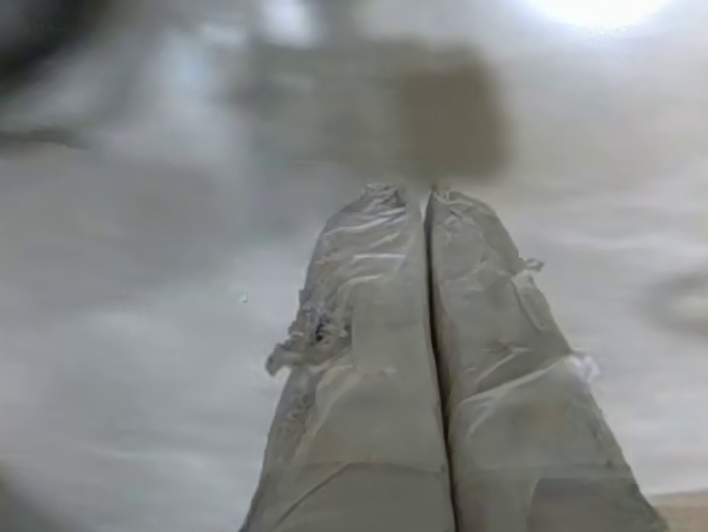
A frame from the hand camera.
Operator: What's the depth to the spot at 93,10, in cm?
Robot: 71.5 cm
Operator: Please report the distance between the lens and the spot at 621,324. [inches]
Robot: 29.2 in
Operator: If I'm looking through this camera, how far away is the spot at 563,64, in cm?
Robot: 68.6 cm
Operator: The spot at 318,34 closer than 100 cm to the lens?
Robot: yes
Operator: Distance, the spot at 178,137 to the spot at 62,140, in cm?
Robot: 10.0 cm
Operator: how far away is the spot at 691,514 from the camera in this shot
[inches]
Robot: 30.1 in
